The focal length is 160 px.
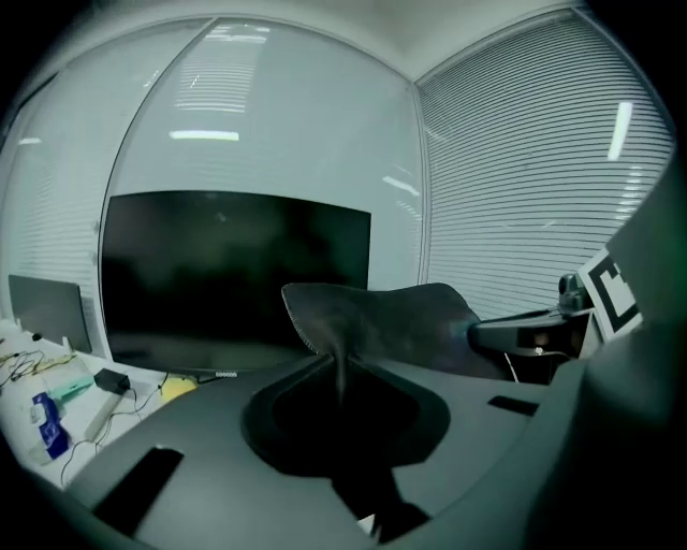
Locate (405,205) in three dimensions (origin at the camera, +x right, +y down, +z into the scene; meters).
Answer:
(0.285, -0.317, 0.662)

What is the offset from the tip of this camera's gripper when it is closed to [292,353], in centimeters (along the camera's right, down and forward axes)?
(-10.4, 9.9, 18.2)

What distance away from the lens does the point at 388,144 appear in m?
0.585

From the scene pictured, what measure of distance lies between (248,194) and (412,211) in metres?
0.683

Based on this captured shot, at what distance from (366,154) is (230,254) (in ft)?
1.992

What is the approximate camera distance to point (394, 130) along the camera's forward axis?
23.40 inches

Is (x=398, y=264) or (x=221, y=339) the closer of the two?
(x=221, y=339)

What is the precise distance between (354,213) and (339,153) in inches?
13.80

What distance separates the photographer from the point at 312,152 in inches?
17.81

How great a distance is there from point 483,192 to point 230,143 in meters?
0.916

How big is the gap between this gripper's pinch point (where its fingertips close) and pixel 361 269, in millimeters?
244

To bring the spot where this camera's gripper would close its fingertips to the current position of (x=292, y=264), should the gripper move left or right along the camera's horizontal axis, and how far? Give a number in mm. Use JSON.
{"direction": "left", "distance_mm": 97}

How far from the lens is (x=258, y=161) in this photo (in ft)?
1.265

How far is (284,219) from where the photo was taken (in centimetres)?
27.4

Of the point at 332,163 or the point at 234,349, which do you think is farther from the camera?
the point at 332,163

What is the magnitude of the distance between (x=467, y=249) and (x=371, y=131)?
639 mm

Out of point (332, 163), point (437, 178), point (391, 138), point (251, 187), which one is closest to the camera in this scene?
point (251, 187)

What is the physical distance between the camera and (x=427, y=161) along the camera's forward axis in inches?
27.52

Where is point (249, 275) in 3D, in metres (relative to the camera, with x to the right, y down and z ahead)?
(-0.158, -0.001, 0.257)

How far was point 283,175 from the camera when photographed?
42.6 cm

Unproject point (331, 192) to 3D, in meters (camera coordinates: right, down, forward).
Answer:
(-0.034, -0.278, 0.501)

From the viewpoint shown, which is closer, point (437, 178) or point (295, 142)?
point (295, 142)

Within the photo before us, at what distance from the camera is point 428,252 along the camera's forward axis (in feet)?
2.418

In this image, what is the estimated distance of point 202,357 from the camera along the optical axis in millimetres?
224

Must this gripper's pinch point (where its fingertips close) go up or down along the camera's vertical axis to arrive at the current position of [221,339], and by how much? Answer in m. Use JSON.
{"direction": "down", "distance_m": 0.061}

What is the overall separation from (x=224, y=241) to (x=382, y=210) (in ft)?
1.822

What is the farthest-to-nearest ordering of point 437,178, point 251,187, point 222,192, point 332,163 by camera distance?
point 437,178 > point 332,163 > point 251,187 > point 222,192
